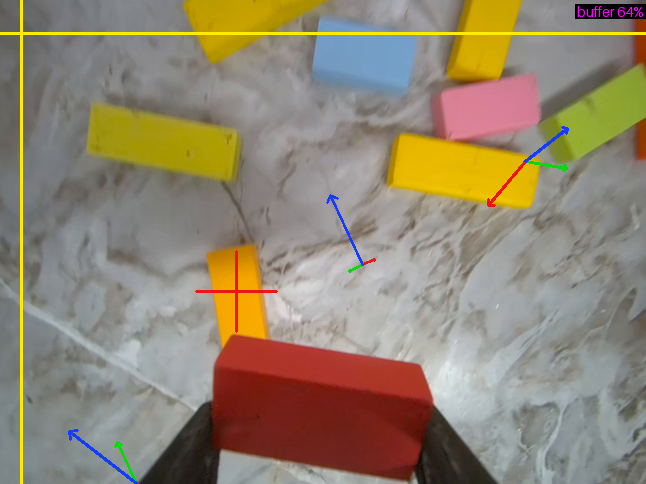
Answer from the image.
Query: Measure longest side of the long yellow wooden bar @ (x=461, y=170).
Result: 9.6 cm
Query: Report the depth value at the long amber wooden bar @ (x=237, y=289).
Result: 18.8 cm
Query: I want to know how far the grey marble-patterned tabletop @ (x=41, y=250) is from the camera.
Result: 19.8 cm
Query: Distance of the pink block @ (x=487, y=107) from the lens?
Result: 18.6 cm
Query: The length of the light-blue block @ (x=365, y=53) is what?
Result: 6.2 cm
